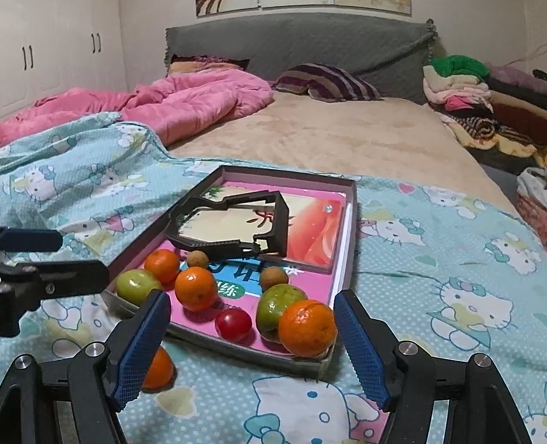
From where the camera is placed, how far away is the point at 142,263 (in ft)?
0.96

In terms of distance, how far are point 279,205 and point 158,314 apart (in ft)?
0.81

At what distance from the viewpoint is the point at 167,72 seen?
6.568 feet

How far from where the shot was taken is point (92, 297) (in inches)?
9.31

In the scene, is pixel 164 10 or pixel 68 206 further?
pixel 164 10

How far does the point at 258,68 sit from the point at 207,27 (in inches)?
24.08

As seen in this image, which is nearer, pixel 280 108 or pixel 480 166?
pixel 480 166

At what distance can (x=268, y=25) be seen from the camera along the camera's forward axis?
66.00 inches

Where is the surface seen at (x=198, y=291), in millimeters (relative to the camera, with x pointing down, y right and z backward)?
(59, -63, -221)

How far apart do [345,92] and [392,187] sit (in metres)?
1.10

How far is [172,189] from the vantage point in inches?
17.49

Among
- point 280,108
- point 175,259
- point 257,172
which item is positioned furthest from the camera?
point 280,108

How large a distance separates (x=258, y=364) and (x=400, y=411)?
0.15 m

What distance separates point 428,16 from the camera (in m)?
1.38

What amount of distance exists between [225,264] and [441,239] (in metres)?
0.28

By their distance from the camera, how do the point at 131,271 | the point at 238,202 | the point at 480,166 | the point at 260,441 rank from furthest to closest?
the point at 480,166 > the point at 238,202 > the point at 131,271 > the point at 260,441

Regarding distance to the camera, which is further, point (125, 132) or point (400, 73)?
point (400, 73)

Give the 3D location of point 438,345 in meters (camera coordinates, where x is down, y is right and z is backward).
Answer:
(0.103, 0.140, -0.184)

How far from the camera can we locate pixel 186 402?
16.2 cm

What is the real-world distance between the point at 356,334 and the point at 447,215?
0.38 metres

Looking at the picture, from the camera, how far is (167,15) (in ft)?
6.29

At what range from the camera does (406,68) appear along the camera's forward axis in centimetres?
152.4

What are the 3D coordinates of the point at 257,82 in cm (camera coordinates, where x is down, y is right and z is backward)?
(-71.8, -7.2, -128.2)
